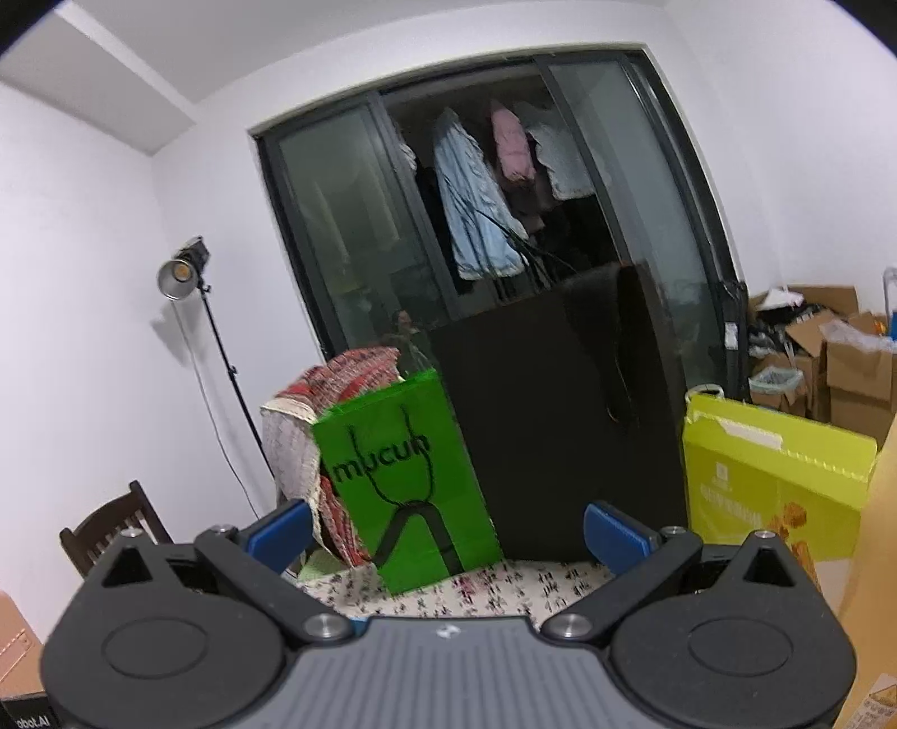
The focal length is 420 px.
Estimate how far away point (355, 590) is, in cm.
61.3
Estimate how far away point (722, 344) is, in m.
2.218
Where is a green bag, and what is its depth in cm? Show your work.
Location: (393, 456)
Edge pixels: (346, 508), (469, 463)
Apparent size = √((469 − 346)² + (508 − 463)²) = 131 px
True size ≈ 17.6 cm
Distance from the camera = focal length × true size / apparent size = 420 × 17.6 / 131 = 56.4 cm
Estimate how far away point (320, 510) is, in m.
0.960
